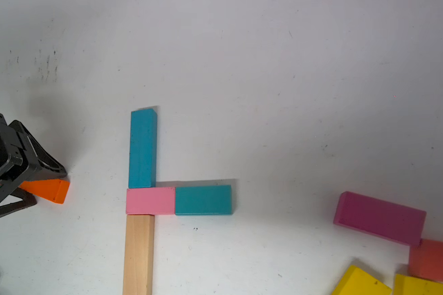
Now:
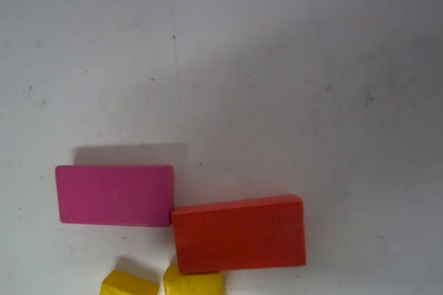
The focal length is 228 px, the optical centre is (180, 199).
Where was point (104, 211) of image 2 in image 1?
[373, 224]
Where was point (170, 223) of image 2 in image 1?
[419, 244]
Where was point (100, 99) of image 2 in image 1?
[372, 165]
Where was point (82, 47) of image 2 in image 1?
[368, 137]
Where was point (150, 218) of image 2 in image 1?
[404, 237]
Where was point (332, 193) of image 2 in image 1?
out of view
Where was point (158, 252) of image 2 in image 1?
[388, 263]
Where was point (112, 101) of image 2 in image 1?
[380, 168]
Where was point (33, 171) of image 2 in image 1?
[311, 189]
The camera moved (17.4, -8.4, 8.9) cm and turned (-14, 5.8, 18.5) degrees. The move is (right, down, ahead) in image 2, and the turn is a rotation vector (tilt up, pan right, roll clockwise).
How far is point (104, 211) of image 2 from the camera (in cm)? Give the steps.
Same point in image 1: (373, 224)
Lens distortion: small
Corrected for the turn = (373, 224) rotated by (14, -5.8, -18.5) degrees = (332, 112)
Parallax in x = 332 - 104 = 228 px
Pixels from centre = 332 - 180 = 152 px
Depth = (focal length * move right - pixels from centre * move ahead) / parallax = (228 * 17.4 - 152 * 8.9) / 228 = (3967.2 - 1352.8) / 228 = 2614.4 / 228 = 11.5 cm
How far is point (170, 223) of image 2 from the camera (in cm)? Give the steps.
Same point in image 1: (419, 244)
Lens distortion: small
Corrected for the turn = (419, 244) rotated by (14, -5.8, -18.5) degrees = (373, 118)
Parallax in x = 373 - 170 = 203 px
Pixels from centre = 373 - 180 = 193 px
Depth = (focal length * move right - pixels from centre * move ahead) / parallax = (228 * 17.4 - 193 * 8.9) / 203 = (3967.2 - 1717.7) / 203 = 2249.5 / 203 = 11.1 cm
